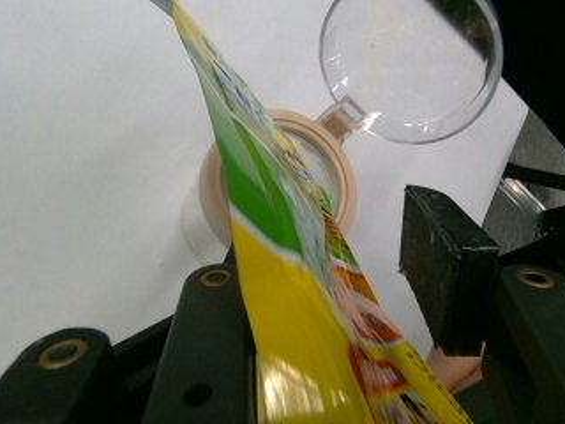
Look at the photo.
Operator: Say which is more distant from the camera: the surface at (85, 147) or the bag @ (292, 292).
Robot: The surface at (85, 147)
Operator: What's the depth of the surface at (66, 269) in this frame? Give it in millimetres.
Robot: 230 millimetres
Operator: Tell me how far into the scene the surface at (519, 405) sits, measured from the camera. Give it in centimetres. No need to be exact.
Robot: 6 centimetres
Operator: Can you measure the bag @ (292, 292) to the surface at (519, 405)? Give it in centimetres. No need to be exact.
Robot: 4 centimetres
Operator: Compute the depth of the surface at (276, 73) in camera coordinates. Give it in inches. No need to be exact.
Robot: 12 inches
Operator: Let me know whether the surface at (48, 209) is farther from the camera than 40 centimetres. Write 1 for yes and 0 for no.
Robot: 0
